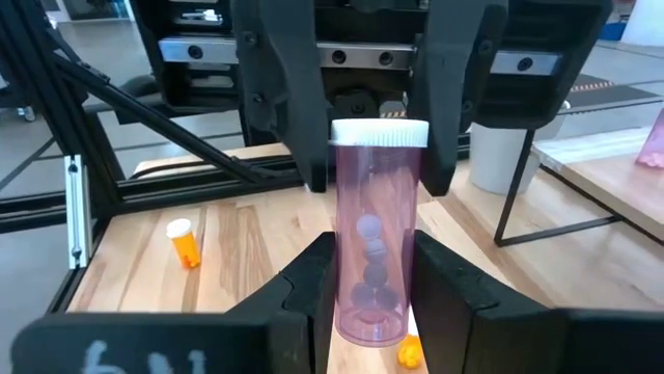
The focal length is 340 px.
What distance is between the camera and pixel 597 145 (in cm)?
35.2

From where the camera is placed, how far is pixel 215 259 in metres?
0.44

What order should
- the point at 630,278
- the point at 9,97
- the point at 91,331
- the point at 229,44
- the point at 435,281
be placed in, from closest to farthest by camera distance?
the point at 91,331 < the point at 435,281 < the point at 229,44 < the point at 630,278 < the point at 9,97

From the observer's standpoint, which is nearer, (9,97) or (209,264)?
(209,264)

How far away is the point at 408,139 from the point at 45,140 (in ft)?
12.39

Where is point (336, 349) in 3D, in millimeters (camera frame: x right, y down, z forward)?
(1, 157, 326)

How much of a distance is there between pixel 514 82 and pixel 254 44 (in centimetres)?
12.0

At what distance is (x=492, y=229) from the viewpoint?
1.552 feet

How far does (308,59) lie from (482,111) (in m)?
0.10

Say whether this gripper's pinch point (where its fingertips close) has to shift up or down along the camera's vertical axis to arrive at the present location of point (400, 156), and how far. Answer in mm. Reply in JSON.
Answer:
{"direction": "up", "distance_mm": 27}

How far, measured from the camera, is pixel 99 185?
1.609 feet

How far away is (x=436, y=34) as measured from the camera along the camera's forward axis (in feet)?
0.37

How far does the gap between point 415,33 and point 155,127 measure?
17.48 inches

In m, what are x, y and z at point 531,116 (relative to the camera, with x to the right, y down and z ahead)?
(0.094, -0.034, 0.159)

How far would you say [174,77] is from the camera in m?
0.15

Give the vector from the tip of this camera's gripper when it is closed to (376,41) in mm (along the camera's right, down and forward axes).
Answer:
(7, -81, 33)

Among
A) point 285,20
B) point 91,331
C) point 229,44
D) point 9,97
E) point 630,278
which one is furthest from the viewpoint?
point 9,97

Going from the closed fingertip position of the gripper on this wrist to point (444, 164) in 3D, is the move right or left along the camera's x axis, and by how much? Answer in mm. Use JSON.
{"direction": "right", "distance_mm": 18}

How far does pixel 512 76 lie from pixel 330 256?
0.13 m

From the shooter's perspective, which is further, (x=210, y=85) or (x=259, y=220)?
(x=259, y=220)

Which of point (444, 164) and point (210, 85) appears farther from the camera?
point (210, 85)

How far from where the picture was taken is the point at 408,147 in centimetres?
8.5

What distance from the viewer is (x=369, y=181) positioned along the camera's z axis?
87mm

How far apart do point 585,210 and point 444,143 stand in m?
0.54

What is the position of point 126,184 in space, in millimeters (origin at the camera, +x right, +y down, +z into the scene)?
(-345, -7, 547)

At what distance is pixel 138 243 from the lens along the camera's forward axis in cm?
46.5

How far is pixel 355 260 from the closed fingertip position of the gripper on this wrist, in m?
0.02
